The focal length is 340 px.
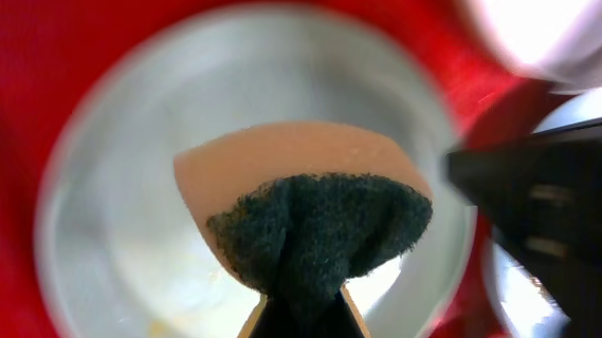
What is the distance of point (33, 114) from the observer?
0.133 metres

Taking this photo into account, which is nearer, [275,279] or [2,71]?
[275,279]

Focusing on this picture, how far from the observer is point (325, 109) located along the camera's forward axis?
0.539 feet

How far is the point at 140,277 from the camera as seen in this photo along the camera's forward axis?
151mm

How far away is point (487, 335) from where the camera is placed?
210mm

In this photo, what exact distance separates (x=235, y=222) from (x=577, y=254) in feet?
0.361

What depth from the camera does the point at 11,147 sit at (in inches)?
5.23

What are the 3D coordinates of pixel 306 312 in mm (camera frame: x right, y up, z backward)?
(1, -33, -78)

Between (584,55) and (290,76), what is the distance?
0.183 meters

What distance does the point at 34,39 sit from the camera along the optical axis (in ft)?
0.427

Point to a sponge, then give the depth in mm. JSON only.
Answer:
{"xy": [307, 194], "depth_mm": 80}

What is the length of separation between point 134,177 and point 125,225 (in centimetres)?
2.0

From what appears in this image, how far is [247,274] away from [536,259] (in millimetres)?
108

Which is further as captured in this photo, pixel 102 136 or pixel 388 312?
pixel 388 312

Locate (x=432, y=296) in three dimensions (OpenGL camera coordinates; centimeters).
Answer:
(7.5, -7.3, -19.2)

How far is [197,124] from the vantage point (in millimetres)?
149

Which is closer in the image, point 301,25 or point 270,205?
point 270,205

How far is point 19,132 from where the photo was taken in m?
0.133
